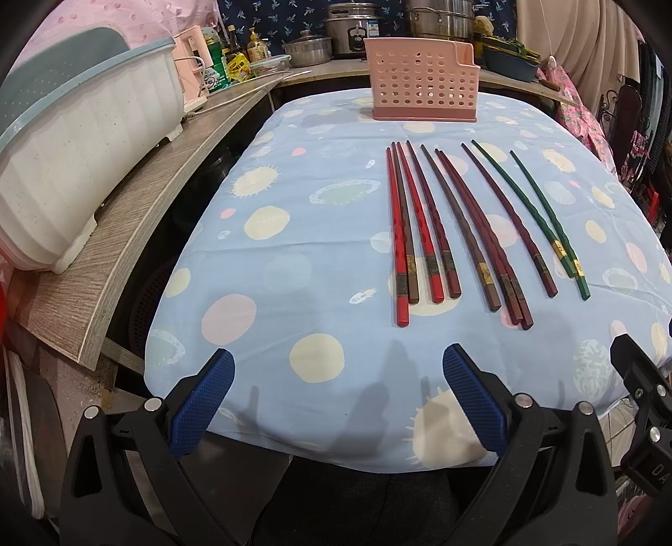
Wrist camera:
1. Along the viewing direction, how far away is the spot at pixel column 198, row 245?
about 0.247 meters
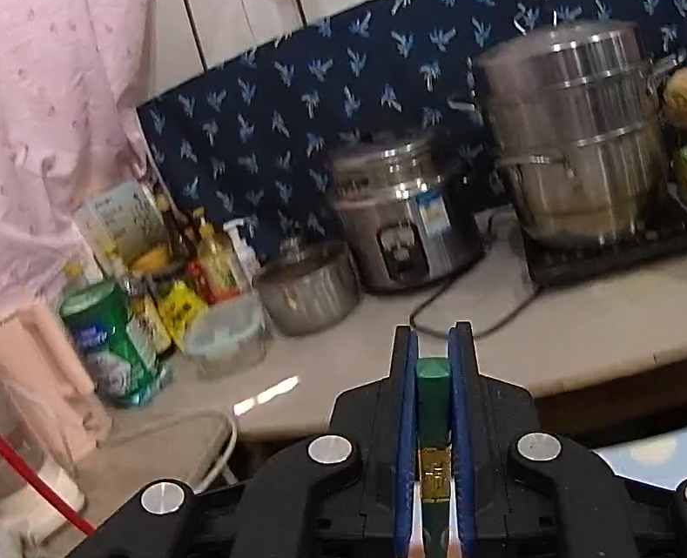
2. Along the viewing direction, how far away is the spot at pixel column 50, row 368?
about 0.714 meters
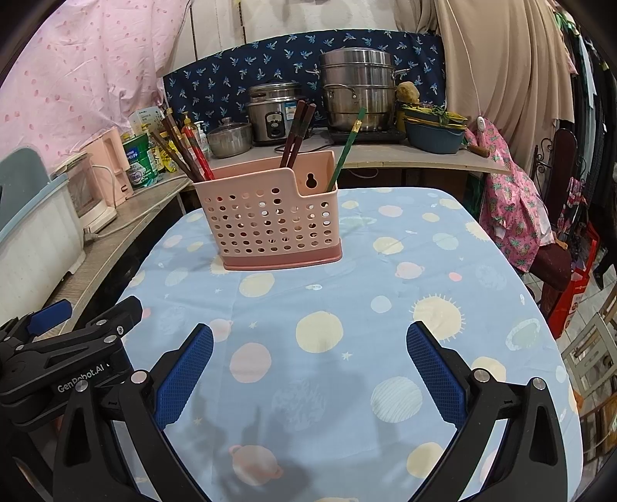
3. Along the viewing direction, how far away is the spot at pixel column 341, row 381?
about 0.208 meters
